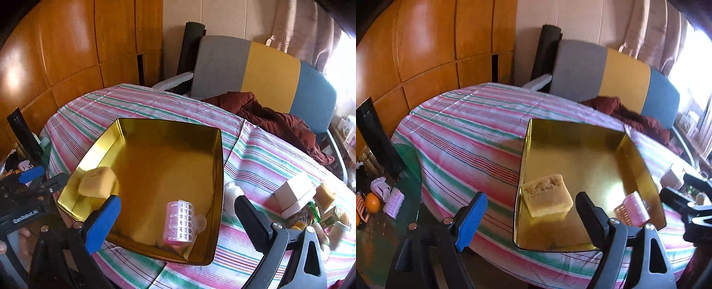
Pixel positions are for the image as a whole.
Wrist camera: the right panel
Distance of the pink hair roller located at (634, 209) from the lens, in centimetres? I'd say 18cm.
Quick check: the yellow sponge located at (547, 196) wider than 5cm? Yes
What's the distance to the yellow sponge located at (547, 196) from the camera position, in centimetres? Around 20cm.
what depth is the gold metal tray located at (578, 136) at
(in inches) Roughly 13in.
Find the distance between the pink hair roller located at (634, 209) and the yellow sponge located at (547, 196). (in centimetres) I'd say 16cm.
